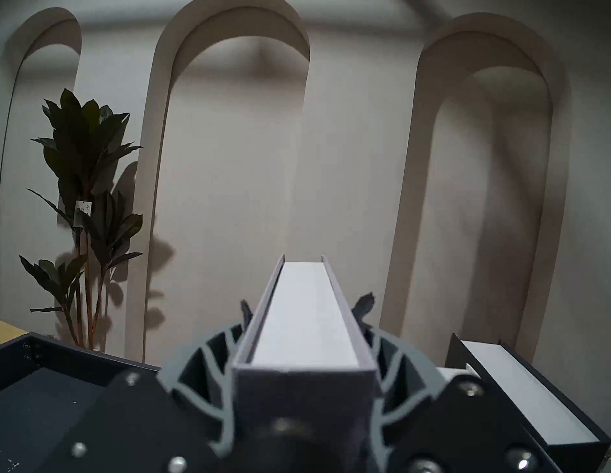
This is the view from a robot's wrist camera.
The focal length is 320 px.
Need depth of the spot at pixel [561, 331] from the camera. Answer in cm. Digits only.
135.4

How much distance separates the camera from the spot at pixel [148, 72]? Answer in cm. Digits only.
147.1

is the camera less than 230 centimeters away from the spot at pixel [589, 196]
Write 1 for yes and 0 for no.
1

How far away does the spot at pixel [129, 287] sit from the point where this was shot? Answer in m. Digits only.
1.592

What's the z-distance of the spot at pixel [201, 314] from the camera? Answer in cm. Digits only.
173.5

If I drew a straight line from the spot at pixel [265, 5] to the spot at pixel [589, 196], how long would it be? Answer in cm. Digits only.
188.0

